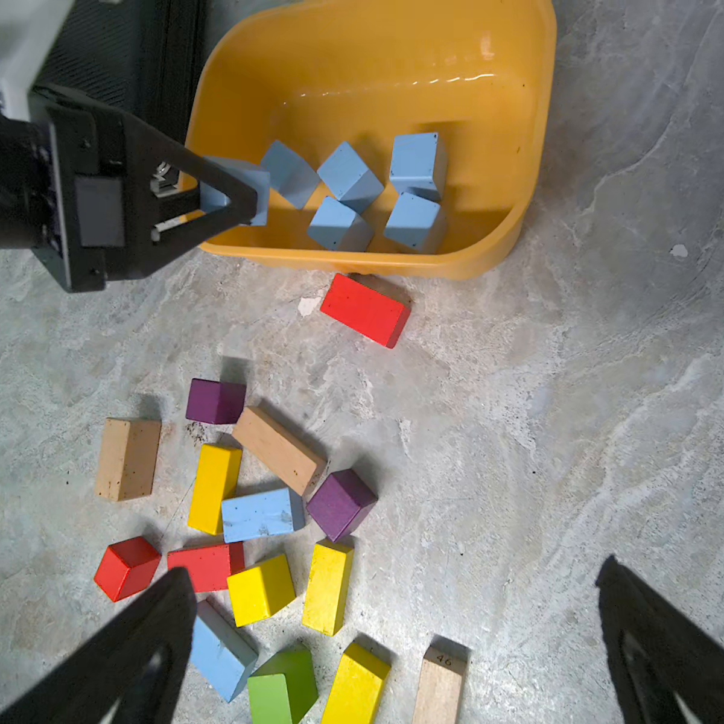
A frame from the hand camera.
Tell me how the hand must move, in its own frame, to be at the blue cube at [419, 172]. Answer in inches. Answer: right 0.8in, up 2.8in, forward 8.9in
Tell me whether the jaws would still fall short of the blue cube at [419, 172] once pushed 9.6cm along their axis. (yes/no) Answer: yes
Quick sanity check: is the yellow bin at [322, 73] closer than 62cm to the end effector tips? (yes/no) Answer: yes
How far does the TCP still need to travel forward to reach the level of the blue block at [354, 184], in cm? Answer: 24.2cm
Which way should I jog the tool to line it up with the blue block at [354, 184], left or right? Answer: left
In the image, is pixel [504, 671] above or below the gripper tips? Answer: below
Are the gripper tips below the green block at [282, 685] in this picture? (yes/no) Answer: no
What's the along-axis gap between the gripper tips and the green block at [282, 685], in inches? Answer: 3.2in
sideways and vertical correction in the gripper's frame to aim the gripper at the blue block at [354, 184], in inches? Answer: left 1.0in, up 2.4in
